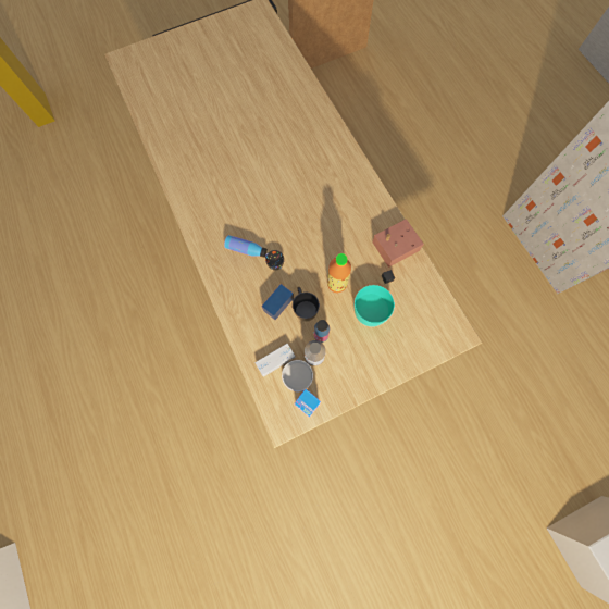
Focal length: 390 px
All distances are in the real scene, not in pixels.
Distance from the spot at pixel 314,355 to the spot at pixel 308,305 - 20.1cm
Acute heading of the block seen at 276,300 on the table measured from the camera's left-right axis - 51 deg
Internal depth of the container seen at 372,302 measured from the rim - 5.9cm
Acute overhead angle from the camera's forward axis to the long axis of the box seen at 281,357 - 62 deg
